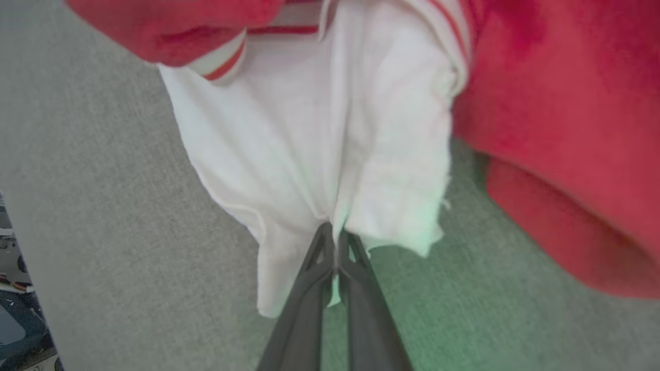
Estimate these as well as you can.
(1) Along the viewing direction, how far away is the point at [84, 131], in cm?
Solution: 13.4 centimetres
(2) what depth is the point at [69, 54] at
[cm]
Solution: 13.7 centimetres
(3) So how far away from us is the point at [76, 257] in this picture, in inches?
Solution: 5.4 inches
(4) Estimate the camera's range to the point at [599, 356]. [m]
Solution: 0.108 metres
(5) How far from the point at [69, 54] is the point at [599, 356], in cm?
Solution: 31.2 centimetres
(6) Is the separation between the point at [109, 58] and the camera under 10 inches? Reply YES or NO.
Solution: YES
